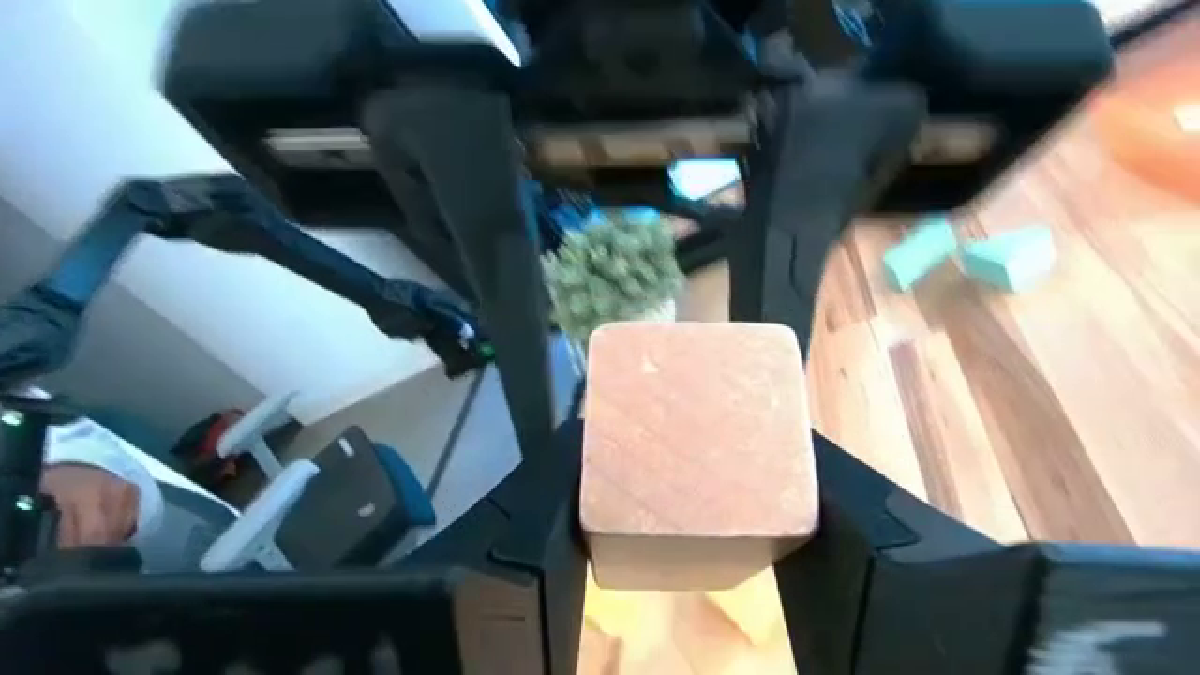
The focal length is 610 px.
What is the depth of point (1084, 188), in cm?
48.5
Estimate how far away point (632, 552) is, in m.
0.080
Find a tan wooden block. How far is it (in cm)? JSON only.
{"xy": [698, 439], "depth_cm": 7.7}
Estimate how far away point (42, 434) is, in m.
0.499
